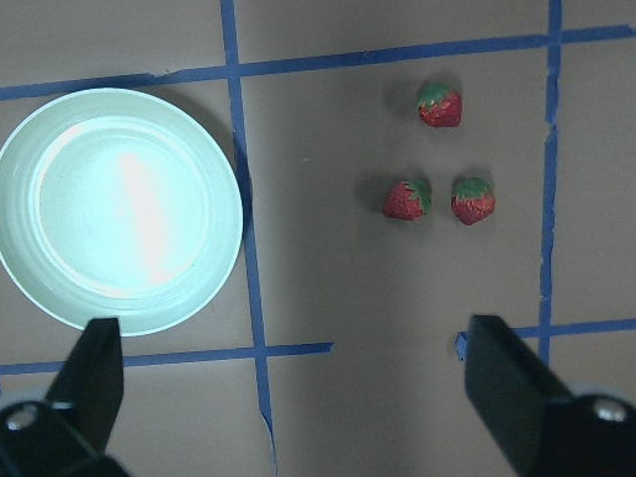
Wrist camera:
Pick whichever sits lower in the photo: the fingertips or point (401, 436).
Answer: point (401, 436)
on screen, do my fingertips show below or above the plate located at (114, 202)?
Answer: below
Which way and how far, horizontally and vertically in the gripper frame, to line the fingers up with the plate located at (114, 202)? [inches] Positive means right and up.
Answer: [-5.0, -1.2]
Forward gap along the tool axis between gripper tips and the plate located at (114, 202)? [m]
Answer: 0.293
